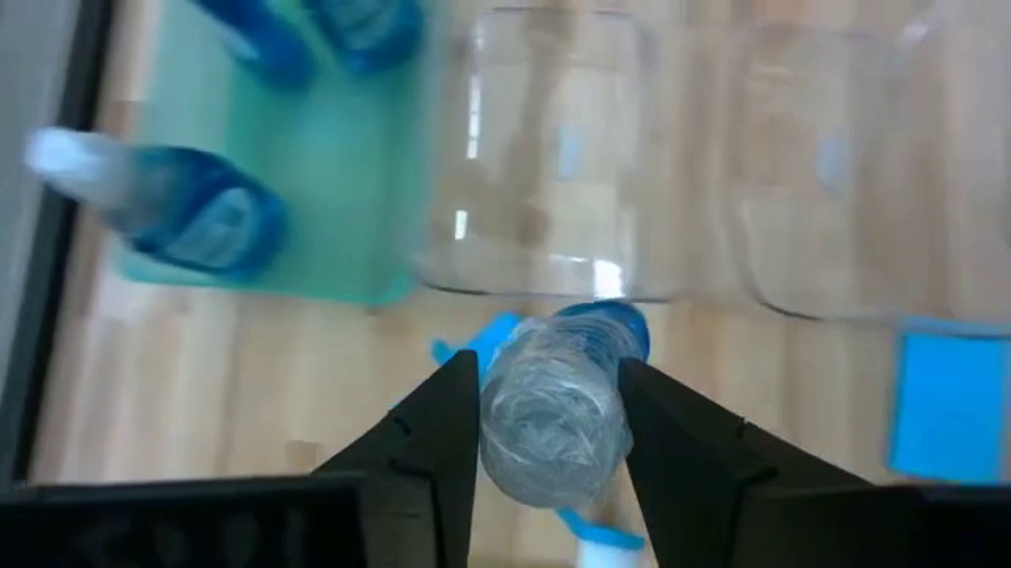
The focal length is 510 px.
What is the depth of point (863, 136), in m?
0.38
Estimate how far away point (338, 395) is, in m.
0.37
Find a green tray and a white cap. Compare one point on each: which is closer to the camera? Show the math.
Green tray: at (327, 141), depth ≈ 39.4 cm
White cap: at (75, 158), depth ≈ 22.3 cm
Comparison: 22.3 < 39.4
Closer: white cap
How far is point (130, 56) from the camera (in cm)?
40.5
